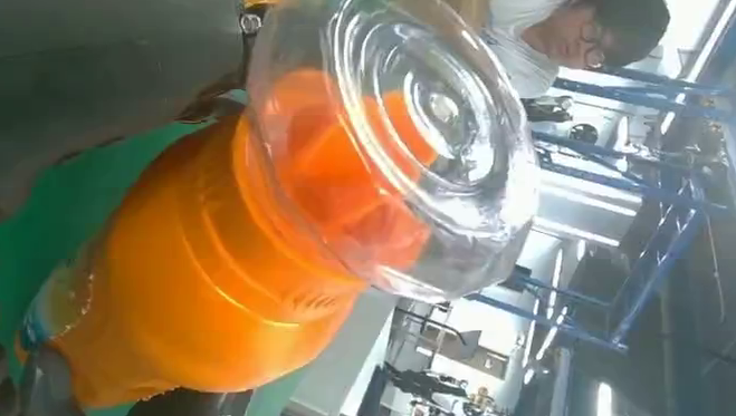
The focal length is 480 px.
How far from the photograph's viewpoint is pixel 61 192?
1.050 feet

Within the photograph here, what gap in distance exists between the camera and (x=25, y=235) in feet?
0.985

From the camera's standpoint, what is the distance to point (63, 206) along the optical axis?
32.4 cm

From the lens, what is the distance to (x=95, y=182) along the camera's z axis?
348 millimetres
